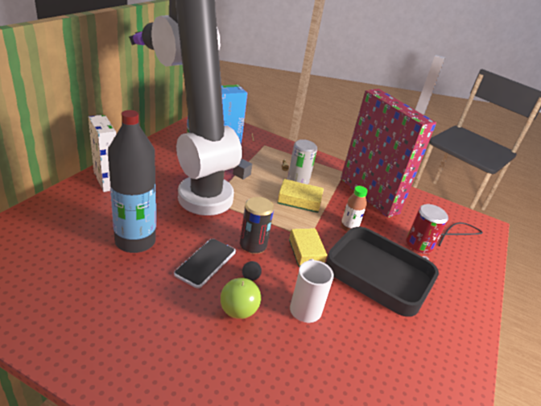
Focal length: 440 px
As the crow flies, the sponge at (x=307, y=246) to the box at (x=100, y=147) is 540 millimetres.
Straight-line distance, the mug at (x=310, y=292) to the point at (x=435, y=252): 460 millimetres.
The box at (x=100, y=147) has a depth from the camera of 1060 millimetres.
Taking depth into account, the point at (x=141, y=97) and the point at (x=97, y=145) are 356 millimetres apart.
The distance from the camera to the sponge at (x=307, y=246) exceeds that to the mug at (x=310, y=292) by 182 millimetres.
In this photo, of the point at (x=313, y=256) and the point at (x=514, y=301), the more distant one is the point at (x=514, y=301).
In this image, the depth of the point at (x=141, y=97) is roughly 1382 millimetres.
